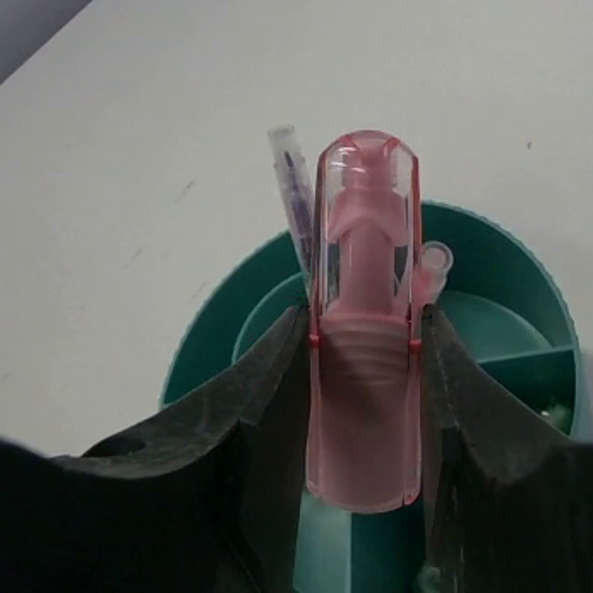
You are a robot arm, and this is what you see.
Question: Check whether the width of the pink pen is under 5 cm.
Answer: yes

Question: please estimate depth for the pink pen
Report lengths in centimetres.
Answer: 13.5 cm

Question: Can you estimate how long the pink pen is? Report lengths in centimetres.
Answer: 8.0 cm

